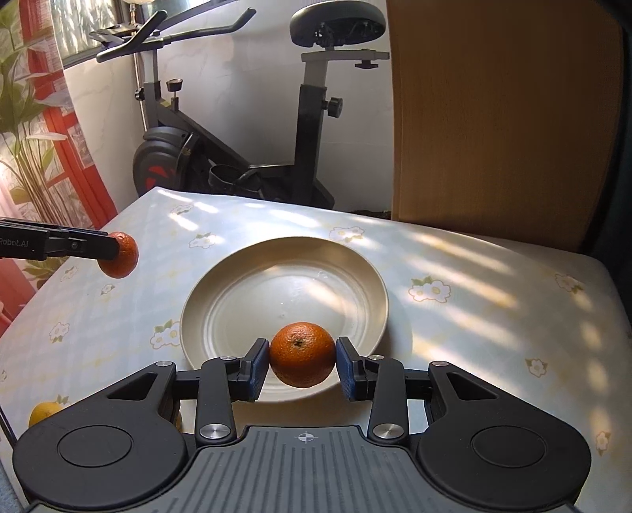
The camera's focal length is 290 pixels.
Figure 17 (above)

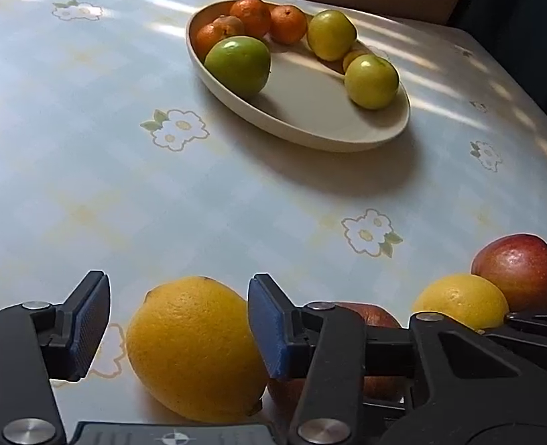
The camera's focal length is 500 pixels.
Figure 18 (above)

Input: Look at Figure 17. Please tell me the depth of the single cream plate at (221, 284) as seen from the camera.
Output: 32.1 centimetres
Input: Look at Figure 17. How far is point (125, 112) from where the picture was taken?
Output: 100.6 centimetres
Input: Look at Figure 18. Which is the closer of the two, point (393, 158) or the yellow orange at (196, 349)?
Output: the yellow orange at (196, 349)
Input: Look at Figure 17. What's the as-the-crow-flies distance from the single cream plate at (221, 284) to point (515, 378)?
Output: 31.3 centimetres
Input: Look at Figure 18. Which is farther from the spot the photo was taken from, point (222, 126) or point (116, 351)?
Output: point (222, 126)
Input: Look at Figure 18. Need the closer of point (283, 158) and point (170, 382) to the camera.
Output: point (170, 382)
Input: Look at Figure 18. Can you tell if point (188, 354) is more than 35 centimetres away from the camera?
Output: nope
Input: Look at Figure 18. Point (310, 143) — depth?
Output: 34.2 centimetres
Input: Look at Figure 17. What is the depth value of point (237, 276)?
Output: 33.1 centimetres
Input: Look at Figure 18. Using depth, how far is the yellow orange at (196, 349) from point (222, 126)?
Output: 20.3 centimetres
